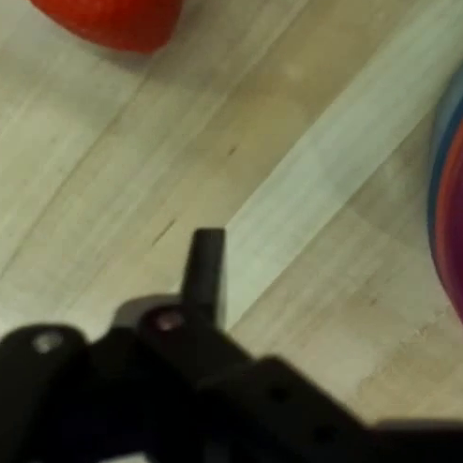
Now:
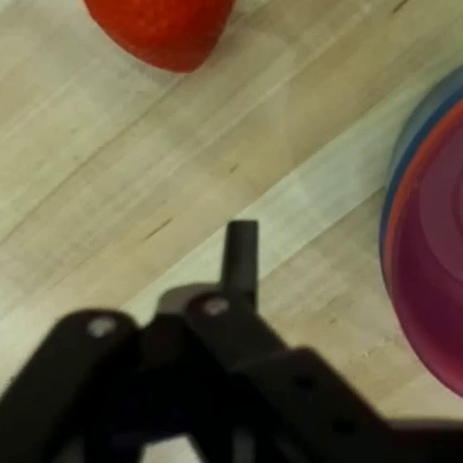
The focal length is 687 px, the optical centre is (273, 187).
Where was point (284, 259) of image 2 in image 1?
[307, 241]
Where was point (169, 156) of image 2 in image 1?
[159, 149]
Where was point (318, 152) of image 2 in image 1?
[321, 116]
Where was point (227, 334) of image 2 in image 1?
on the gripper
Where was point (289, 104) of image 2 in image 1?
[278, 69]
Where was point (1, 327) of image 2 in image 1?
hidden
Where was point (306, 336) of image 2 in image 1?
[348, 323]
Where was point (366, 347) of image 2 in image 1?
[417, 324]
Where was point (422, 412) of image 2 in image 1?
out of view
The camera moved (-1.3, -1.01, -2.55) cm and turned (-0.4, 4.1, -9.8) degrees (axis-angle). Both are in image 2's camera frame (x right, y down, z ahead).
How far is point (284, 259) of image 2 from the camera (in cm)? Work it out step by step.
In image 1: (307, 241)
Lens distortion: small
Without the rotation = (307, 241) rotated by (0.4, -4.1, 9.8) degrees = (249, 237)
Shift in x = 249 - 284 = -35 px
Pixels from centre = 249 - 273 = -24 px
Depth = (focal length * move right - pixels from centre * move ahead) / shift = (687 * (-1.3) - (-24) * (-2.55)) / (-35) = (-893.1 - 61.2) / (-35) = -954.3 / (-35) = 27.3 cm
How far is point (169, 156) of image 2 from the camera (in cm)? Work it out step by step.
In image 1: (159, 149)
Lens distortion: small
Without the rotation = (159, 149) rotated by (0.4, -4.1, 9.8) degrees = (117, 120)
Shift in x = 117 - 169 = -52 px
Pixels from centre = 117 - 273 = -156 px
Depth = (focal length * move right - pixels from centre * move ahead) / shift = (687 * (-1.3) - (-156) * (-2.55)) / (-52) = (-893.1 - 397.8) / (-52) = -1290.9 / (-52) = 24.8 cm
